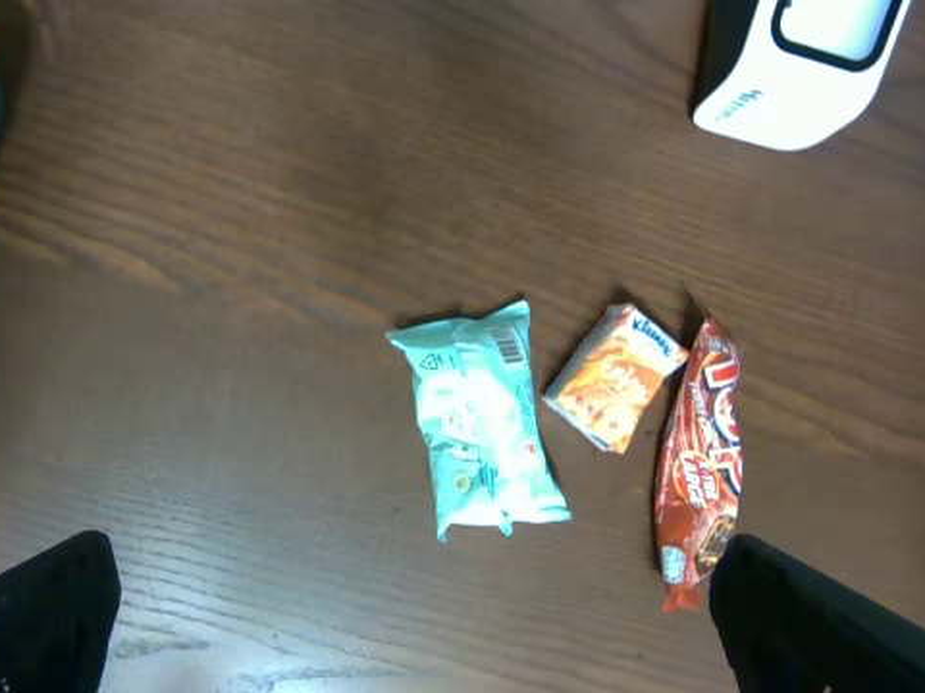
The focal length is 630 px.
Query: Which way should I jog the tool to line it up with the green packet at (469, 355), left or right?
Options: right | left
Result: right
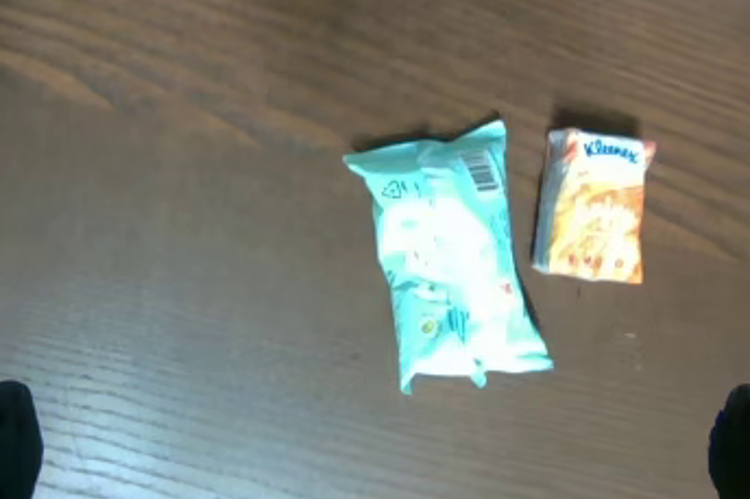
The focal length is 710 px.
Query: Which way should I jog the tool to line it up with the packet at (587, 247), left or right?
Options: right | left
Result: right
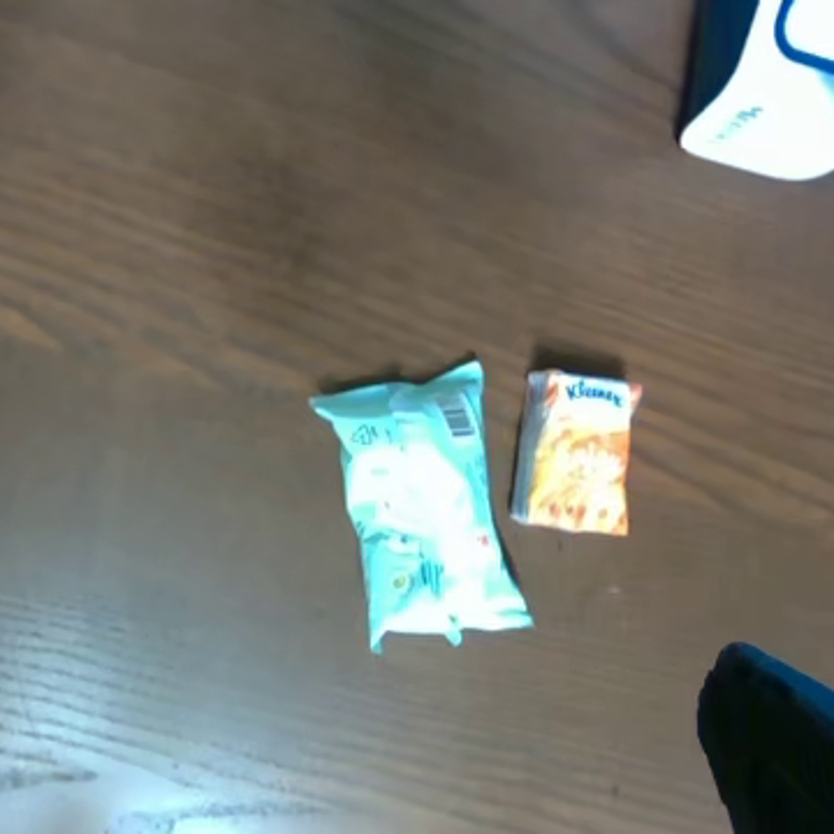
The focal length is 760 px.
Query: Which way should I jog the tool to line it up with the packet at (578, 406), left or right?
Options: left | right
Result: right
